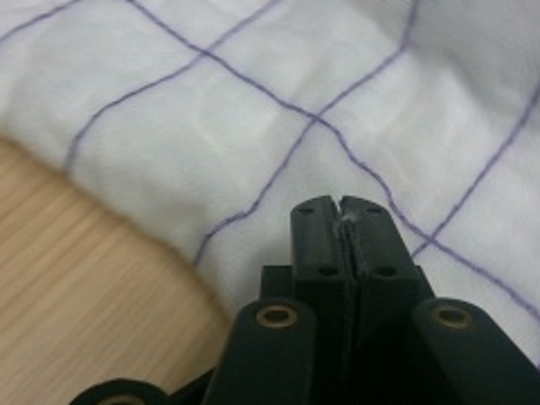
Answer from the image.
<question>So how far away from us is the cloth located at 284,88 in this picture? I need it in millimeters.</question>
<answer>about 153 mm</answer>
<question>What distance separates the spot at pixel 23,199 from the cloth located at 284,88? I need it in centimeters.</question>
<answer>about 8.1 cm</answer>
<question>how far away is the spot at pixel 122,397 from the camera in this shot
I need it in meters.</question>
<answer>about 0.060 m</answer>
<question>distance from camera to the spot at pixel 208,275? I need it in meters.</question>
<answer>about 0.120 m</answer>
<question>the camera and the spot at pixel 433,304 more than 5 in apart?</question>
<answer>nope</answer>
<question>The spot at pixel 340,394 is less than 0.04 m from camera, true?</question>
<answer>nope</answer>
